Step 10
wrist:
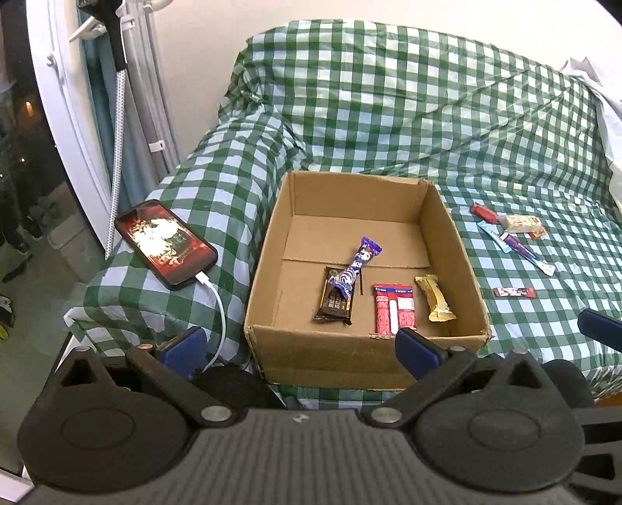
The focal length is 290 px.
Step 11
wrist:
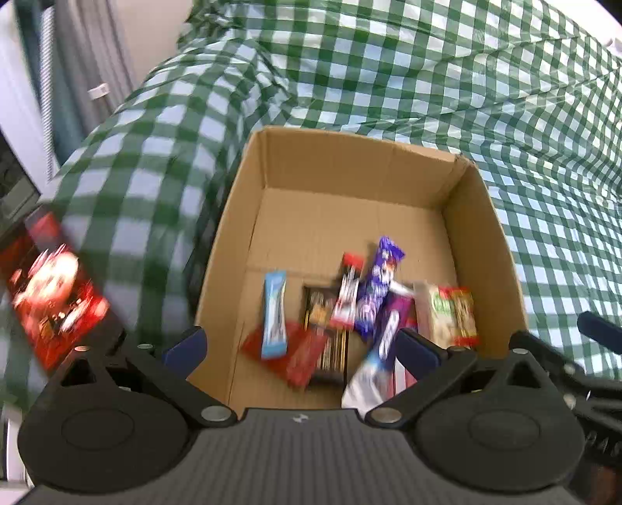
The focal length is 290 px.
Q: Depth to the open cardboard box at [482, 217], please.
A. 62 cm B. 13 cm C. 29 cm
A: C
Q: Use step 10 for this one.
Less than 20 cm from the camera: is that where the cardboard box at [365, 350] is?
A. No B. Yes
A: A
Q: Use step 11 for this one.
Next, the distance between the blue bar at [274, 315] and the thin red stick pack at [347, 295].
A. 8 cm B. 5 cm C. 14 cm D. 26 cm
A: A
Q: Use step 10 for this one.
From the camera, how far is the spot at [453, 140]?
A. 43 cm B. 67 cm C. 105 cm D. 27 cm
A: B
